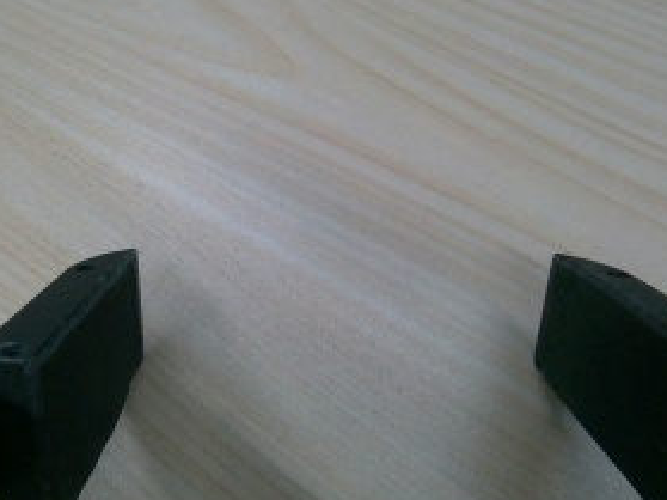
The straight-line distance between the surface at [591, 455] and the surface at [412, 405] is 0.03 metres.
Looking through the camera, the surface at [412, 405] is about 0.10 metres away.
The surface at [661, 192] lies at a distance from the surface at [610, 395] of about 0.08 metres.
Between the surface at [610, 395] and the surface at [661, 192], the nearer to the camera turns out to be the surface at [610, 395].
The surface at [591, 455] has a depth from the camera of 0.10 metres.
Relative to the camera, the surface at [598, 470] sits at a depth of 0.10 metres.
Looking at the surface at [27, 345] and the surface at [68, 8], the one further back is the surface at [68, 8].
